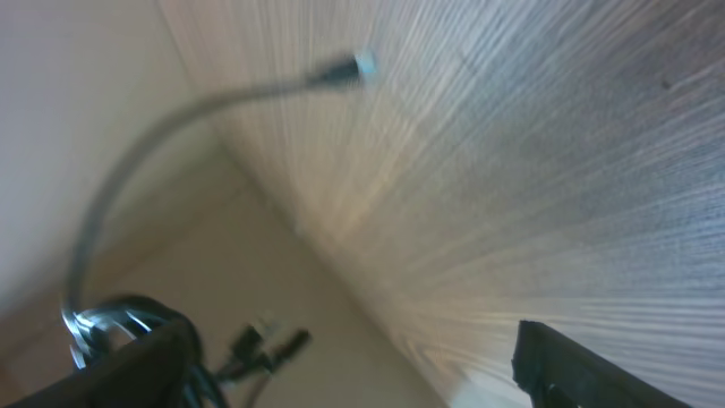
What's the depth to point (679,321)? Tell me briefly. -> Point (679,321) appears at a camera distance of 0.160 m.
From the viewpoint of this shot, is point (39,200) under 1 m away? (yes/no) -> Yes.
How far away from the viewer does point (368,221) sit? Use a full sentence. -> The estimated depth of point (368,221) from the camera is 0.395 m.
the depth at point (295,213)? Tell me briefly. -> Point (295,213) has a depth from the camera of 0.694 m.
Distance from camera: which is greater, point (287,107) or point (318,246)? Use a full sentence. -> Looking at point (287,107) and point (318,246), the one further back is point (318,246).
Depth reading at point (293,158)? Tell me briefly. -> The image puts point (293,158) at a depth of 0.458 m.
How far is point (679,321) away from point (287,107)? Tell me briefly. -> The 3D distance between point (679,321) and point (287,107) comes to 0.325 m.
